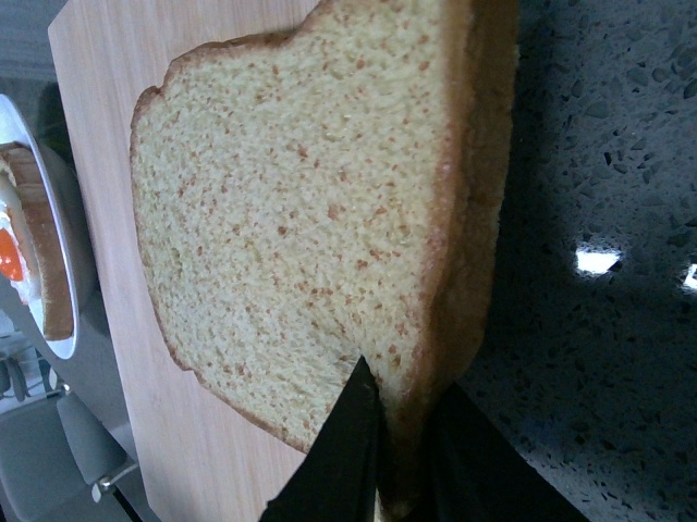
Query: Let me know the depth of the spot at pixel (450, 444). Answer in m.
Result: 0.071 m
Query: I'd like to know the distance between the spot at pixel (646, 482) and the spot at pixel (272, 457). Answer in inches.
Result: 4.8 in
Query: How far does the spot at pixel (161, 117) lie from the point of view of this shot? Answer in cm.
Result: 13.2 cm
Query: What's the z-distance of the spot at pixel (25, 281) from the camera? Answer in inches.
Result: 11.9 in
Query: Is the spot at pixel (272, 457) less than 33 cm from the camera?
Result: yes
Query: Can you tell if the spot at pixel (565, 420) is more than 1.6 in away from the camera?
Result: yes
